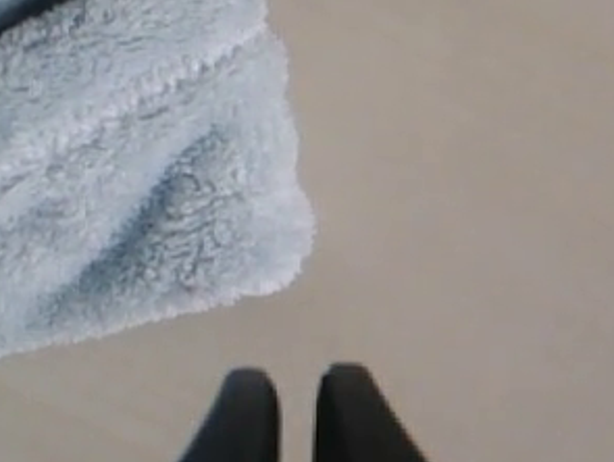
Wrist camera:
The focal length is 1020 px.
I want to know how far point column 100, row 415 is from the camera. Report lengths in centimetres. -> 25.9 centimetres
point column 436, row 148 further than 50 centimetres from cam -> Nope
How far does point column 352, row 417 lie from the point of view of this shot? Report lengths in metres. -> 0.103 metres
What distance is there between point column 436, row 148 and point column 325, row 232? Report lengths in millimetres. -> 32 millimetres
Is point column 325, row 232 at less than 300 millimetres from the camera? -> Yep
